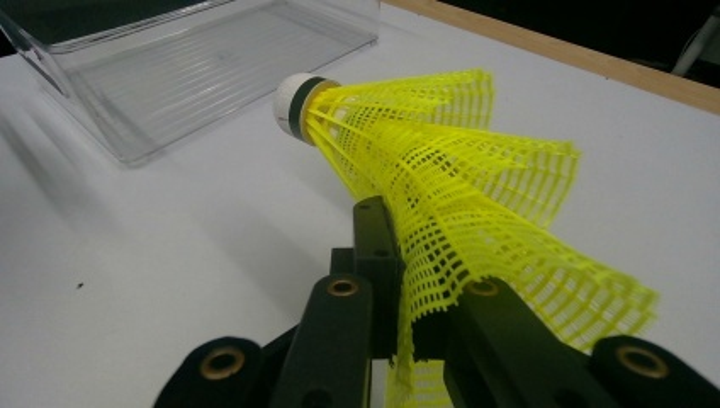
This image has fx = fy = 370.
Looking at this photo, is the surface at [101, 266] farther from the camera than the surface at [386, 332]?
yes
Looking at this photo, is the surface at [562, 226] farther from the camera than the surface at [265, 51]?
no
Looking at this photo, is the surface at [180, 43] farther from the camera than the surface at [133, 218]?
yes
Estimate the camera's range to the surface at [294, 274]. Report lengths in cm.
18.4 cm
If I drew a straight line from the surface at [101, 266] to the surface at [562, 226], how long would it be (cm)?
24.7 cm
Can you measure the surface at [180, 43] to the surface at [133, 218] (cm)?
22.2 cm
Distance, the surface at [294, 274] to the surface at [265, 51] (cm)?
24.3 cm
